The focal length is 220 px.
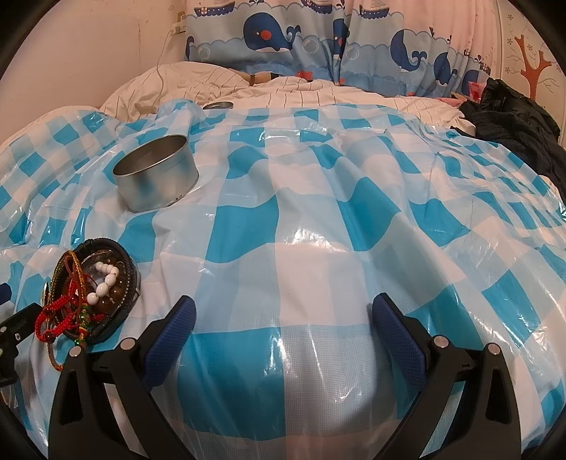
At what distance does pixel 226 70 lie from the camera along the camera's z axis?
2.541ft

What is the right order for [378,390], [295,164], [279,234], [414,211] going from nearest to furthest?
[378,390], [279,234], [414,211], [295,164]

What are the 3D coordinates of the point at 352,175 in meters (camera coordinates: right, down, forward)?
(0.060, -0.054, 0.179)

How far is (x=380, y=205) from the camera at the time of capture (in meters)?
0.142

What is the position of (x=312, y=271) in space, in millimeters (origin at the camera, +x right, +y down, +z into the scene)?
(16, 20, 123)

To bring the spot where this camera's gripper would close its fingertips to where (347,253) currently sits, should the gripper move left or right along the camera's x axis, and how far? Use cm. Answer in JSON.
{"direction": "right", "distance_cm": 4.0}

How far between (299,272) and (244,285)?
0.108 feet

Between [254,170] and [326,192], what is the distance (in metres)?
0.074

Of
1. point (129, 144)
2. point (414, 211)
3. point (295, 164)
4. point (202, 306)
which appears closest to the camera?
point (202, 306)

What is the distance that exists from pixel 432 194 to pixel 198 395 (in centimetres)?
25.5

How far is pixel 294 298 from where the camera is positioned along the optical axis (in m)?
0.112

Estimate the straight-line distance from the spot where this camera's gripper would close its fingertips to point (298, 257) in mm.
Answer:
26

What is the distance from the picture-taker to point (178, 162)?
189mm

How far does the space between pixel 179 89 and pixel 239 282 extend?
91.4 centimetres

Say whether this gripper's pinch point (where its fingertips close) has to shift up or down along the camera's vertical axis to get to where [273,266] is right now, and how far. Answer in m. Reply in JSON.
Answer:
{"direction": "up", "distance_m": 0.019}

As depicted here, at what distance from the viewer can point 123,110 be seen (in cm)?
48.8

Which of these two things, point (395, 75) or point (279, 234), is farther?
point (395, 75)

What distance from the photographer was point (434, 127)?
51.9 centimetres

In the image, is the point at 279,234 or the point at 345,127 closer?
the point at 279,234

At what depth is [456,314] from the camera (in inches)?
3.08

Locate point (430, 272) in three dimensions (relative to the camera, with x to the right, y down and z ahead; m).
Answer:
(0.080, 0.019, 0.098)

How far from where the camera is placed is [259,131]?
0.320m

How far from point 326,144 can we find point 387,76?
833mm

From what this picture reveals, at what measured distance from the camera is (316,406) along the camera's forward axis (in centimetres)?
7.1

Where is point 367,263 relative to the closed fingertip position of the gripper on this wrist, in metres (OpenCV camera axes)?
(0.052, -0.020, 0.003)

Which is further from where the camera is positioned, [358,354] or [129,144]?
[129,144]
